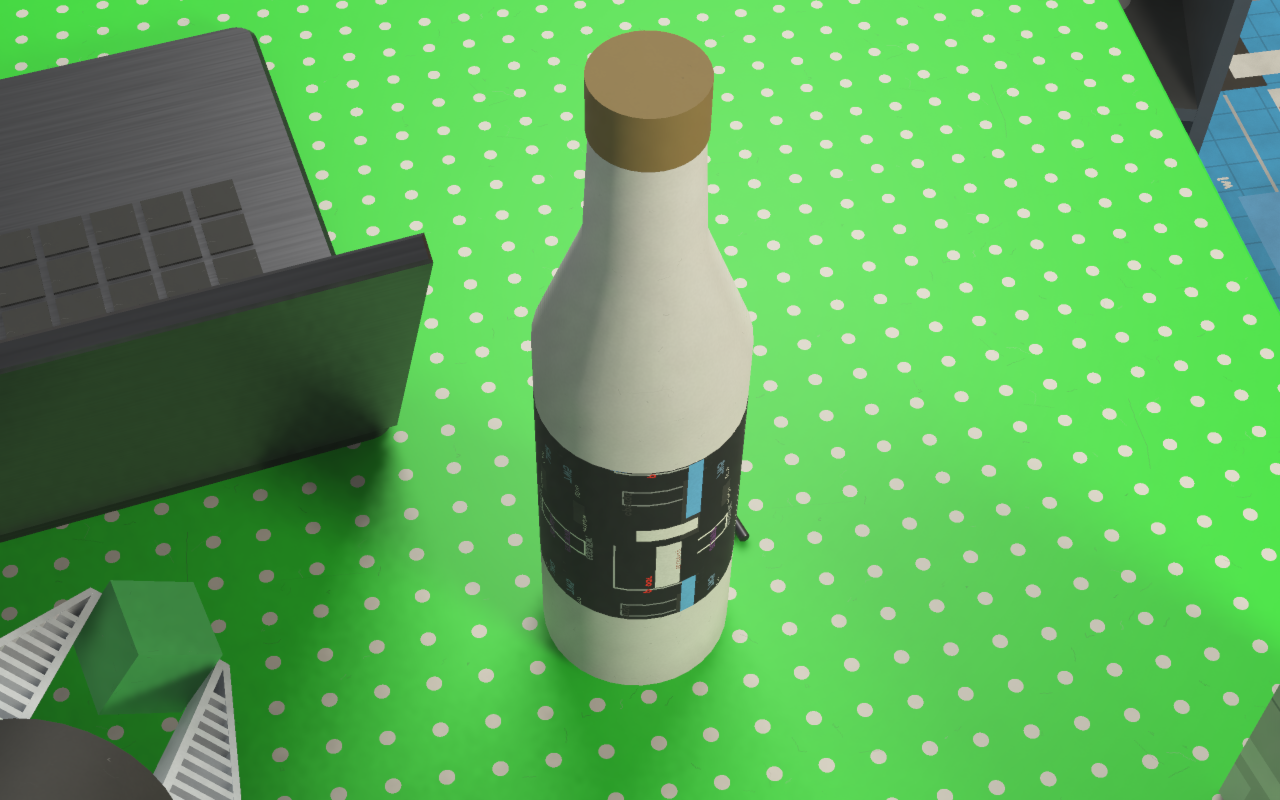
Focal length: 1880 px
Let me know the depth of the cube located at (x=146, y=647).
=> Depth: 19.0 inches.
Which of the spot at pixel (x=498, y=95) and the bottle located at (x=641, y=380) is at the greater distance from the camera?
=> The spot at pixel (x=498, y=95) is further away.
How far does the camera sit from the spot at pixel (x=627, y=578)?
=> It's about 21.6 inches away.
